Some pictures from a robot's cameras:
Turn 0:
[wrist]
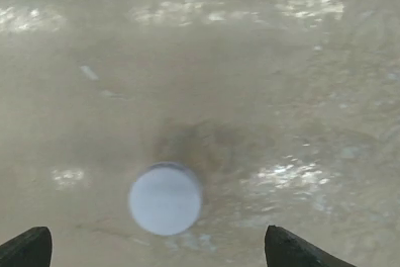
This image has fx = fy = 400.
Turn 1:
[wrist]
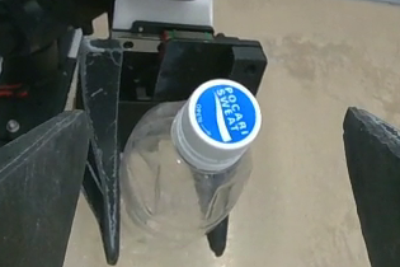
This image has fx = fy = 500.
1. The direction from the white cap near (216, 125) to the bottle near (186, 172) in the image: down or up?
Down.
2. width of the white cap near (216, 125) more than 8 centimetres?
No.
